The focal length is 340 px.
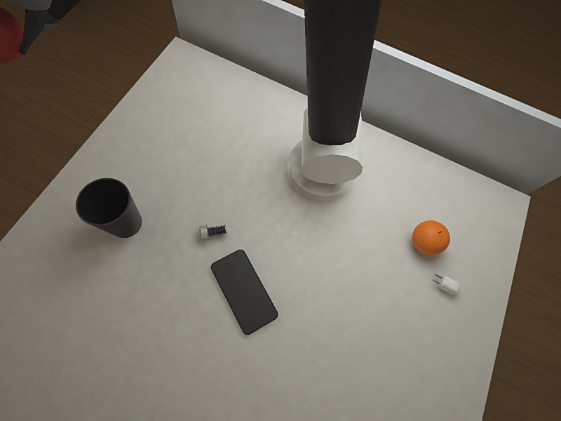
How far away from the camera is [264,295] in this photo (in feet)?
2.066

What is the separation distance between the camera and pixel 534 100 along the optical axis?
6.680 feet

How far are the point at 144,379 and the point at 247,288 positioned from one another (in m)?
0.225

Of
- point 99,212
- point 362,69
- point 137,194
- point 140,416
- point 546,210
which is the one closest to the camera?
point 362,69

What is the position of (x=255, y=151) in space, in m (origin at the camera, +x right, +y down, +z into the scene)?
(-0.055, -0.130, 0.747)

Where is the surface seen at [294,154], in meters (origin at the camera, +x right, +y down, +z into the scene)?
(0.029, -0.118, 0.712)

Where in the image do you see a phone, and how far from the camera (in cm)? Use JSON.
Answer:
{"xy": [244, 292], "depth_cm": 62.9}

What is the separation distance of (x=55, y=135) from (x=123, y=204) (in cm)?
138.1

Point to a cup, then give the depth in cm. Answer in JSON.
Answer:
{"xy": [108, 207], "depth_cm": 63.9}

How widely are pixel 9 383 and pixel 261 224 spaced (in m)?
0.495

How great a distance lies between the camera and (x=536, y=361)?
1.492 meters

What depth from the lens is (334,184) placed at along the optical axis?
69.4 cm

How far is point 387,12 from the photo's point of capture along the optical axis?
2.209m

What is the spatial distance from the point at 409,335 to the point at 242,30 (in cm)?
73.0

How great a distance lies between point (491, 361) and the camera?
24.71 inches

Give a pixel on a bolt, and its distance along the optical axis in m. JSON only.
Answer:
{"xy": [211, 231], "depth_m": 0.651}

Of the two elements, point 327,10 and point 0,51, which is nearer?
point 327,10

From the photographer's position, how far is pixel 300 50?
74.4 centimetres

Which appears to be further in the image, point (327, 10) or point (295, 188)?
point (295, 188)

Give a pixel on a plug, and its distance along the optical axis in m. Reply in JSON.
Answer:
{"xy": [447, 284], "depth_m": 0.648}

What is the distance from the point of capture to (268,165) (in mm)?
737
